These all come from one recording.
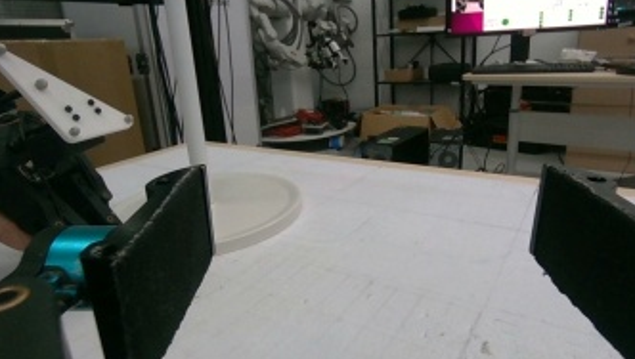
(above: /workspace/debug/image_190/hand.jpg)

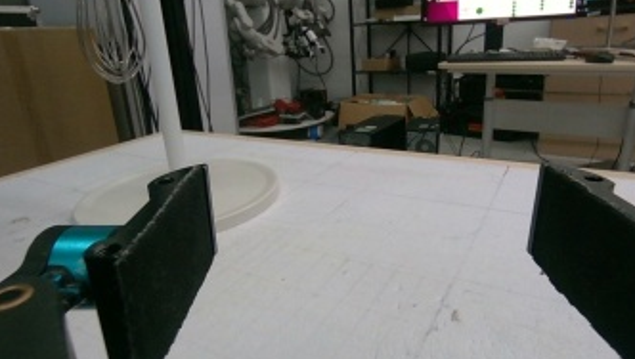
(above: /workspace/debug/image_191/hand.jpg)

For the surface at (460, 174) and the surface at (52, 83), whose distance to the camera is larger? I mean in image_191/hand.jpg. The surface at (52, 83)
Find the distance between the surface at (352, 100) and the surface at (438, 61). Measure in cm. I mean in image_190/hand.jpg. ~79 centimetres
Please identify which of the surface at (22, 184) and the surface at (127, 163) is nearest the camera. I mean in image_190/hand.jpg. The surface at (22, 184)
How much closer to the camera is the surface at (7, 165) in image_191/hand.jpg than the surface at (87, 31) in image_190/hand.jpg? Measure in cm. 75 centimetres
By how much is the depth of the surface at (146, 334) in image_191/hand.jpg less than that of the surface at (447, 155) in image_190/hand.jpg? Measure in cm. 200 centimetres
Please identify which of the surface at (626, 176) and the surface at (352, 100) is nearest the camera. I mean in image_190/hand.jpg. The surface at (626, 176)
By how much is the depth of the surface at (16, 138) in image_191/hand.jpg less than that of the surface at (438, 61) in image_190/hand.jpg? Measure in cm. 165 centimetres
